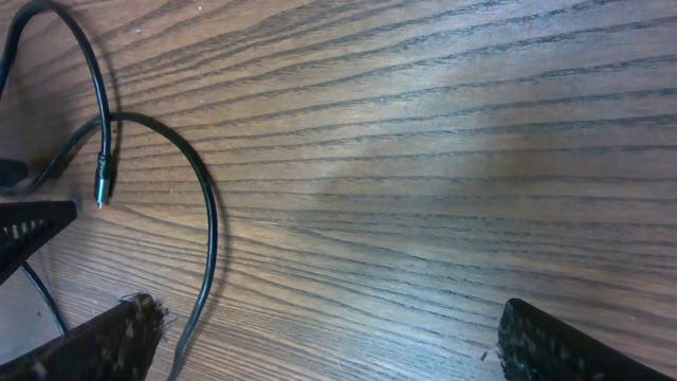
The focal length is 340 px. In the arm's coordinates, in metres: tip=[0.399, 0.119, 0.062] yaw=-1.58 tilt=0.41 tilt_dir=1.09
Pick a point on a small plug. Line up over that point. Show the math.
Small plug: pixel (102, 184)
Where the gripper would land: (391, 230)
Gap right in the picture ≈ -0.193 m
Gap up in the picture ≈ 0.004 m
Picture right, in the arm's axes = (cos(yaw), sin(yaw)) = (cos(-1.58), sin(-1.58)) = (-0.009, -1.000)
Picture up, in the arm's axes = (-sin(yaw), cos(yaw)) = (1.000, -0.009)
Move = gap right × picture right + gap up × picture up = -0.193 × (-0.009, -1.000) + 0.004 × (1.000, -0.009) = (0.006, 0.193) m
New position = tip + move = (0.399, 0.119) + (0.006, 0.193) = (0.405, 0.312) m
Length of the move = √(0.006² + 0.193²) = 0.193 m
Lined up before the move (within 0.02 m)? 0.193 ≥ 0.02, so no
